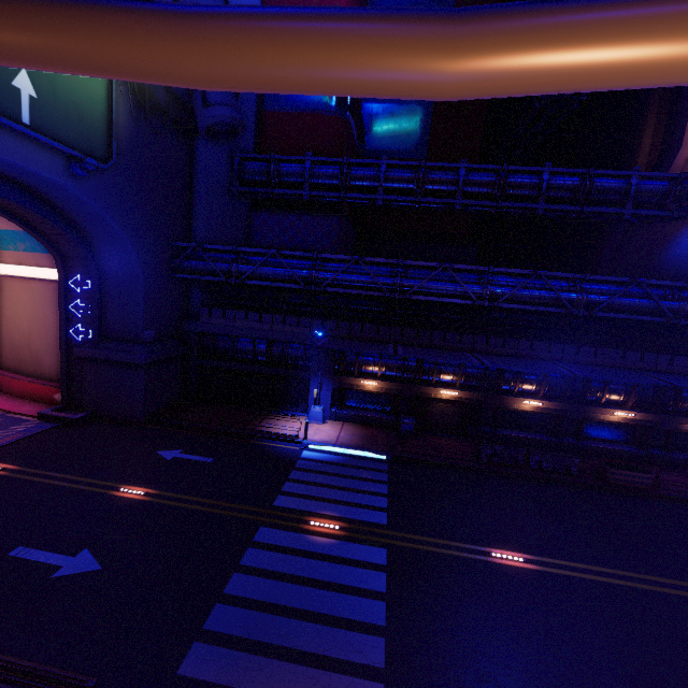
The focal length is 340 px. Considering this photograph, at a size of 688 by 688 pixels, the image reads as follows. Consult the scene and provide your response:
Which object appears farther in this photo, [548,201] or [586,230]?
[586,230]

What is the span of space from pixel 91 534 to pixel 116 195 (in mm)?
15034

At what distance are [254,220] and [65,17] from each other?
26757 mm

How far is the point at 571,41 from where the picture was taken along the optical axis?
0.56 meters

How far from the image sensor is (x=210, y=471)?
621 inches

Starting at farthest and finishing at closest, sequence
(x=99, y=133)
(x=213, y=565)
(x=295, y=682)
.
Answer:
(x=99, y=133), (x=213, y=565), (x=295, y=682)

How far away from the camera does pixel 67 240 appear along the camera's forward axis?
18391 millimetres

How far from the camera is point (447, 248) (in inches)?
1227

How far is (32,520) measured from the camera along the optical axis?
11703 millimetres

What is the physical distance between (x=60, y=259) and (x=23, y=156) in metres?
8.21

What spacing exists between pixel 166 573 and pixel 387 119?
117 ft

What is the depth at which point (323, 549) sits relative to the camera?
38.1ft

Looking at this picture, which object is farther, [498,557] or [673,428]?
[673,428]

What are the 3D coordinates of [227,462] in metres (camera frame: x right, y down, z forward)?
(-5.65, 5.76, 16.67)

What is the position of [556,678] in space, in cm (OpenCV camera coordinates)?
(505, 797, 819)

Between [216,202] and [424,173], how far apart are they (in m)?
14.0

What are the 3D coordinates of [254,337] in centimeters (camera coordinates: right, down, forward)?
(-596, -46, 2284)

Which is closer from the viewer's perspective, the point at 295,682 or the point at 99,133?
the point at 295,682

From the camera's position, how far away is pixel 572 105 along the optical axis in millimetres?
25484

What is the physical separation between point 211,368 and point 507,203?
22337 mm

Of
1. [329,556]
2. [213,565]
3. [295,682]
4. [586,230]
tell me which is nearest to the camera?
[295,682]

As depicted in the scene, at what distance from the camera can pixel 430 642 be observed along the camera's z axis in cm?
879

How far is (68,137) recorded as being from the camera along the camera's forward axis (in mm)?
13586
